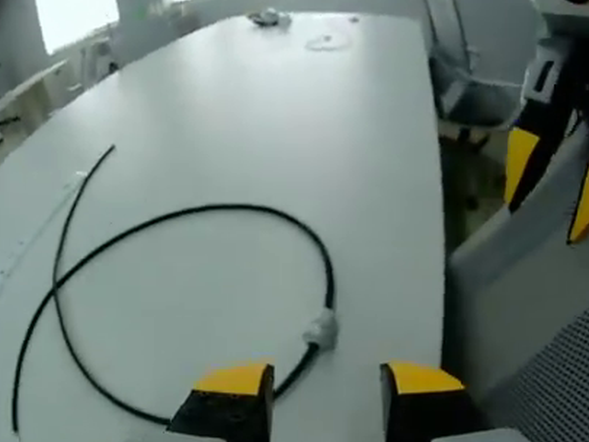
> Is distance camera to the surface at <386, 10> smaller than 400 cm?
yes
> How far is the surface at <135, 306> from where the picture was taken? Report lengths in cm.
26.9 cm from the camera.
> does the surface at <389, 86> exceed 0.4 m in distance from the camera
yes
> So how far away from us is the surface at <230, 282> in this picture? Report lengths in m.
Roughly 0.282 m from the viewpoint.
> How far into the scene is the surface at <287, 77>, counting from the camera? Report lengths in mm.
It's 655 mm away.
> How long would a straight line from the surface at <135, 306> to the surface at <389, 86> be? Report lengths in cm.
Looks like 60.5 cm.
